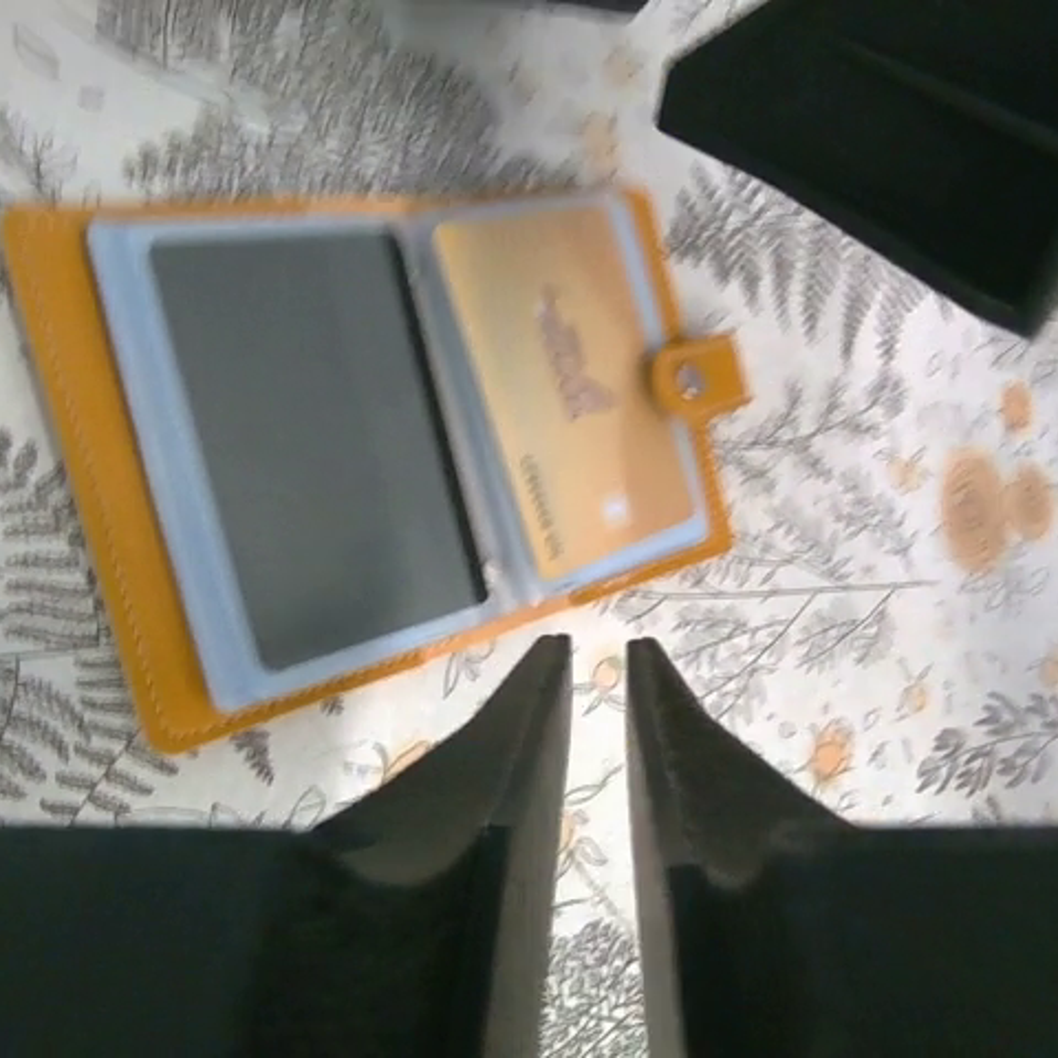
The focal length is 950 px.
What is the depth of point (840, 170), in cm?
15.1
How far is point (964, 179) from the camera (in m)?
0.14
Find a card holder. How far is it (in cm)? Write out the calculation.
Position in the image: (384, 395)
Edges: (340, 202), (467, 643)
Apparent size = √((467 − 340)² + (643 − 202)²) = 459 px
True size ≈ 10.1 cm
Distance from the camera = focal length × true size ÷ apparent size = 950 × 10.1 ÷ 459 = 20.9 cm
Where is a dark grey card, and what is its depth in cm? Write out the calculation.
Position in the image: (294, 329)
Edges: (270, 239), (373, 638)
Apparent size = √((373 − 270)² + (638 − 239)²) = 412 px
True size ≈ 8.5 cm
Distance from the camera = focal length × true size ÷ apparent size = 950 × 8.5 ÷ 412 = 19.6 cm
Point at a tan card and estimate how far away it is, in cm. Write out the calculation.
Position in the image: (547, 309)
Edges: (518, 214), (620, 550)
Apparent size = √((620 − 518)² + (550 − 214)²) = 351 px
True size ≈ 8.5 cm
Distance from the camera = focal length × true size ÷ apparent size = 950 × 8.5 ÷ 351 = 23.0 cm
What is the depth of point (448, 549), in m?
0.21
